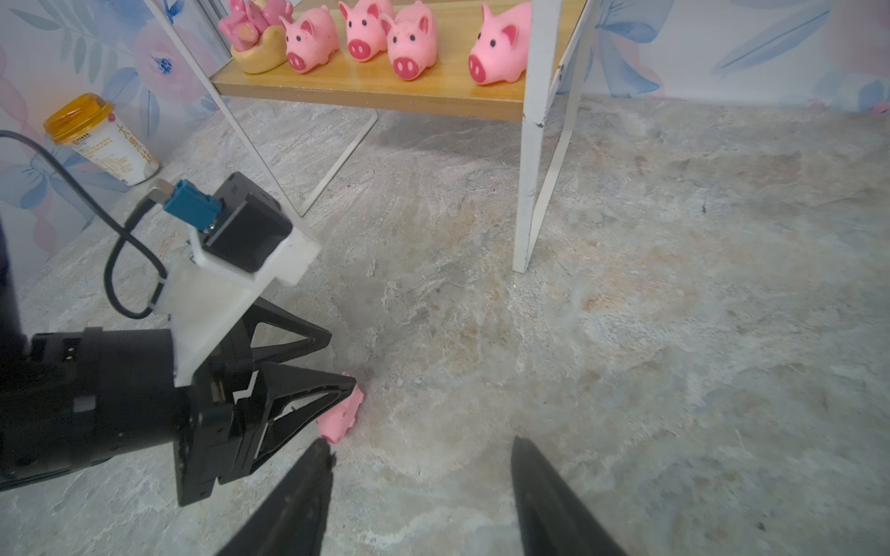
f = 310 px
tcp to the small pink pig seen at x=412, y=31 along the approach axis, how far 16 centimeters
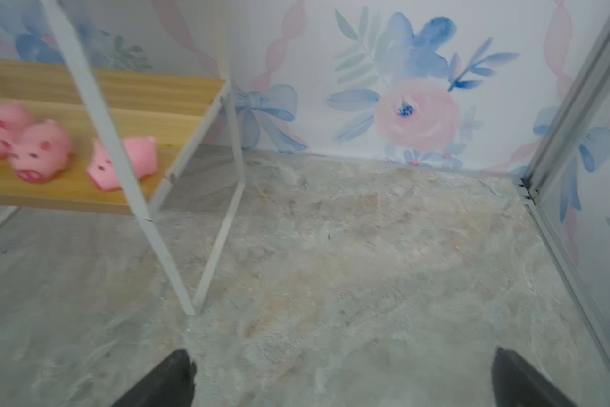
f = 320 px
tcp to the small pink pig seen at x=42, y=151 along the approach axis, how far 15 centimeters
